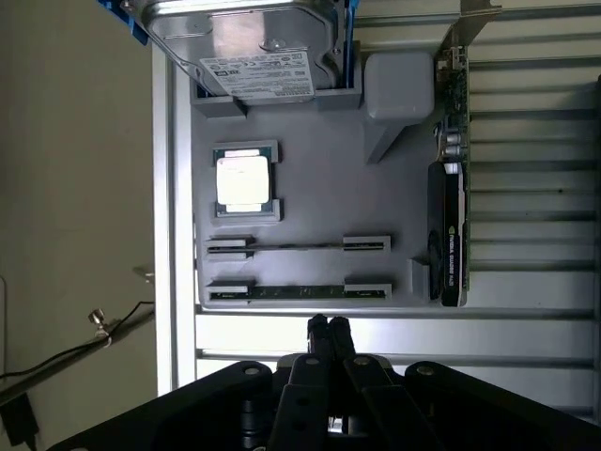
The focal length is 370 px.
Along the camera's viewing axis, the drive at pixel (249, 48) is 197 millimetres out.
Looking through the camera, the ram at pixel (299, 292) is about 288 millimetres away.
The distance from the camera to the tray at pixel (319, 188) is 297 millimetres.
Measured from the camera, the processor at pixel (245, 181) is 291 millimetres away.
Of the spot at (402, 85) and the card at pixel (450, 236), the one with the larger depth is the card at pixel (450, 236).
